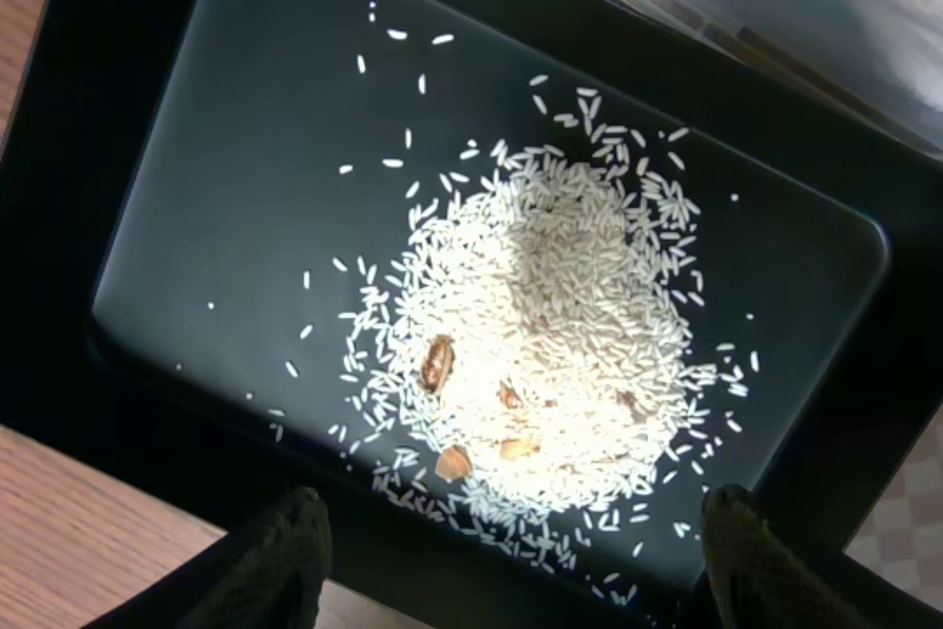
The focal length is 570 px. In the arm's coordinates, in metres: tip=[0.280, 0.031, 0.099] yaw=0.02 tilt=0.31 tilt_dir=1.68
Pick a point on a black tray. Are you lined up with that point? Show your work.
Black tray: pixel (798, 252)
Where the gripper would land: (516, 370)
Gap right in the picture ≈ 0.096 m
Gap up in the picture ≈ 0.042 m
Picture right, in the arm's axes = (cos(yaw), sin(yaw)) = (cos(0.02), sin(0.02)) = (1.000, 0.020)
Picture up, in the arm's axes = (-sin(yaw), cos(yaw)) = (-0.020, 1.000)
Move = gap right × picture right + gap up × picture up = 0.096 × (1.000, 0.020) + 0.042 × (-0.020, 1.000) = (0.095, 0.044) m
Target = tip + move = (0.280, 0.031) + (0.095, 0.044) = (0.375, 0.075) m
Distance to move = √(0.095² + 0.044²) = 0.105 m
Lined up (within 0.02 m)? 0.105 ≥ 0.02, so no
